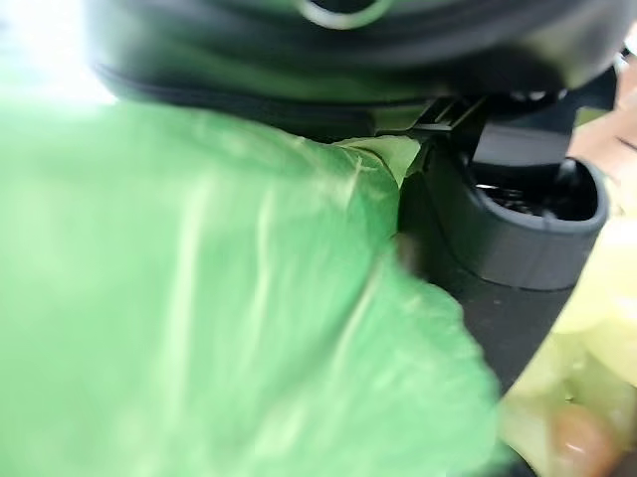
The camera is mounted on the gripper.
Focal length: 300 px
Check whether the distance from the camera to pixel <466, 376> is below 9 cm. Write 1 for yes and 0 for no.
1
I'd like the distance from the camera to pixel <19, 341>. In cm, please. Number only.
6.6
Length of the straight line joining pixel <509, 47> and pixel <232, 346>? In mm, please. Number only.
81
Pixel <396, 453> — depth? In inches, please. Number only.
2.7
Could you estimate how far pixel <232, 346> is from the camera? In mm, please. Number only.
80
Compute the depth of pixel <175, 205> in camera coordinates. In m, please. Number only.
0.078
